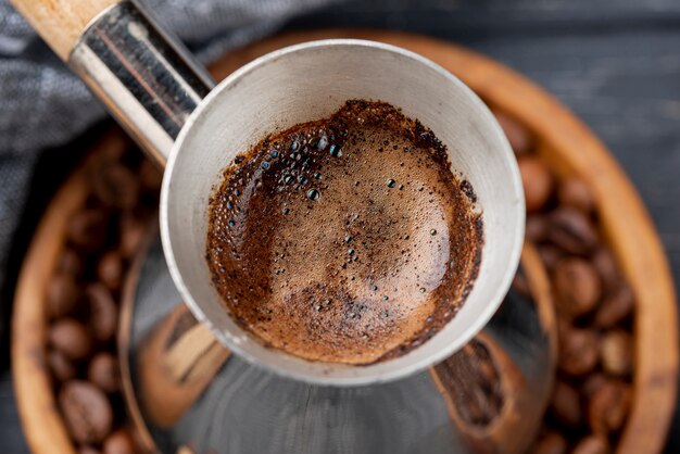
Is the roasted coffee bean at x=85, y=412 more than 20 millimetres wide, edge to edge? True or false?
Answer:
false
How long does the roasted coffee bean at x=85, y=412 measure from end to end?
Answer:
11 millimetres
